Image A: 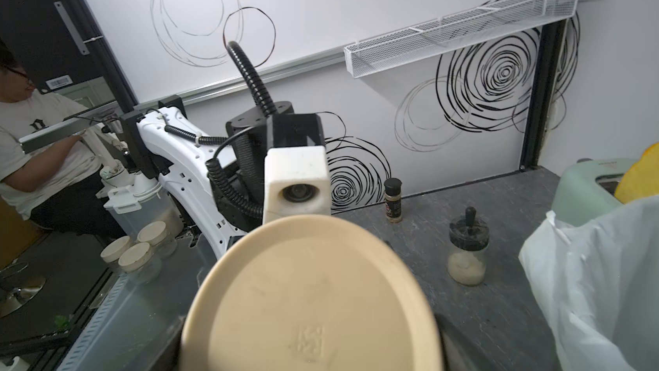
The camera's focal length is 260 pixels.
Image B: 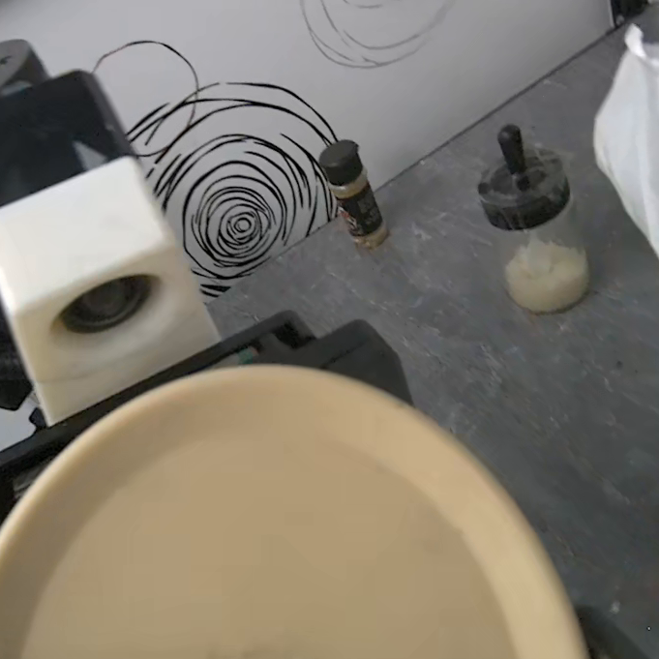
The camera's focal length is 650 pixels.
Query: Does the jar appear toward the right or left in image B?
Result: right
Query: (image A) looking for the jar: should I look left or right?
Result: left
